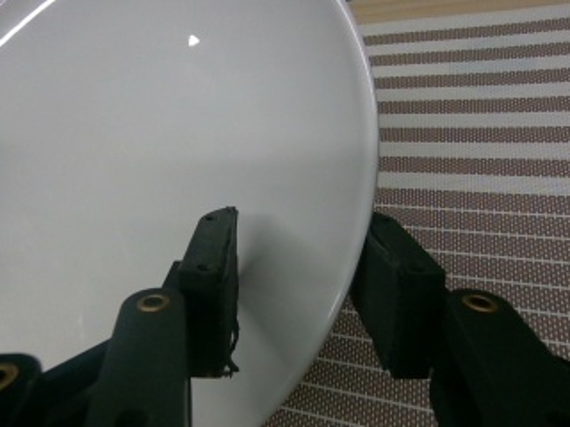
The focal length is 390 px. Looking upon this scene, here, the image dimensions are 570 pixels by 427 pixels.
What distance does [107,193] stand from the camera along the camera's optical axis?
0.433 feet

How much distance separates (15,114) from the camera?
15.7 centimetres

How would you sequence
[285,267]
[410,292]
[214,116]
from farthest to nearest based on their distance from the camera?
[214,116]
[285,267]
[410,292]

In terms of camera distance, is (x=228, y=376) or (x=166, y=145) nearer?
(x=228, y=376)

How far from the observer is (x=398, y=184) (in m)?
0.229

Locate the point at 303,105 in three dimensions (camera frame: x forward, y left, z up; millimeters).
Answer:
(97, -5, 27)

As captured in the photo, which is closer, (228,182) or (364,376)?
(228,182)

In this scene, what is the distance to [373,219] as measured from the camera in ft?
0.298

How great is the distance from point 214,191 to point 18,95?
114 mm

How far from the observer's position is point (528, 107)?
23.5 centimetres

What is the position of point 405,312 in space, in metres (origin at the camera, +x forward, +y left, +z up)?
(0.072, -0.022, -0.018)

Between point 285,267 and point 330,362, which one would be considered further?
point 330,362

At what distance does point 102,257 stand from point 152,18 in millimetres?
86

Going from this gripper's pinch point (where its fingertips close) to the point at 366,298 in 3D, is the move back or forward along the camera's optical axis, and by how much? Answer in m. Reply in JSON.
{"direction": "back", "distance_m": 0.028}

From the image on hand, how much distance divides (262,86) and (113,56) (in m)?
0.076

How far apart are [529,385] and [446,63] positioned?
257mm

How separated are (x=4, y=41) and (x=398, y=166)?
8.24 inches

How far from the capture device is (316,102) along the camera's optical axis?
9.5 cm

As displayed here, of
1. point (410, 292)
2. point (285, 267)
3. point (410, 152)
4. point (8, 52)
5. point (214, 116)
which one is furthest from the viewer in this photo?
point (410, 152)

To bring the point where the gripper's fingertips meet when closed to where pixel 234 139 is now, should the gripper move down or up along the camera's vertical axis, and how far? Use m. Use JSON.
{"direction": "up", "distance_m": 0.027}

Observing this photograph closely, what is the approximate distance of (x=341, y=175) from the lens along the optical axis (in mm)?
89

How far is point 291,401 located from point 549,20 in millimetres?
285

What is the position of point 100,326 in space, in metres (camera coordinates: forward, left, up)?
(0.112, 0.055, -0.034)

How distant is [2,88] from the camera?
0.524 ft

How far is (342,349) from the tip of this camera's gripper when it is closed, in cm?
10.3

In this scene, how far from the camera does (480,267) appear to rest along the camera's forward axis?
7.76 inches

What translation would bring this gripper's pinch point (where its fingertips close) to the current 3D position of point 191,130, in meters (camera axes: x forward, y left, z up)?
(0.006, 0.031, 0.032)
